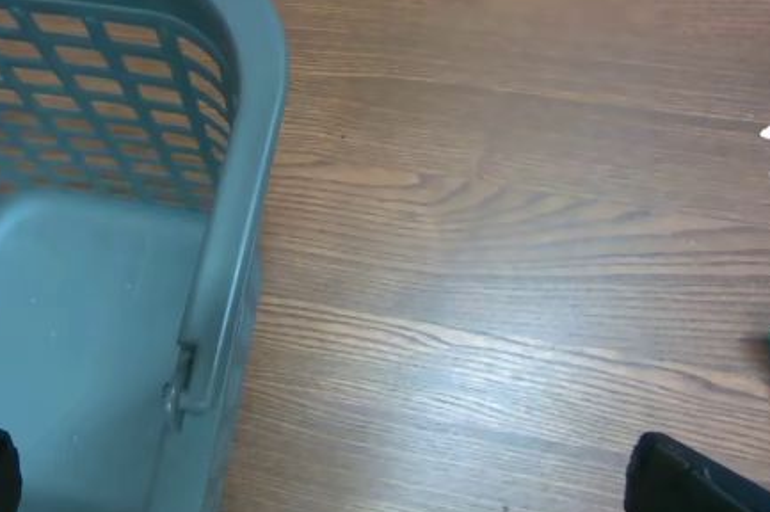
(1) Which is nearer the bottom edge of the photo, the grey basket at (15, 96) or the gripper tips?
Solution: The gripper tips
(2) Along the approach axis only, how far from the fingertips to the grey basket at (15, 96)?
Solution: Approx. 27.8 cm
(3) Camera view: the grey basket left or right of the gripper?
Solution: Left
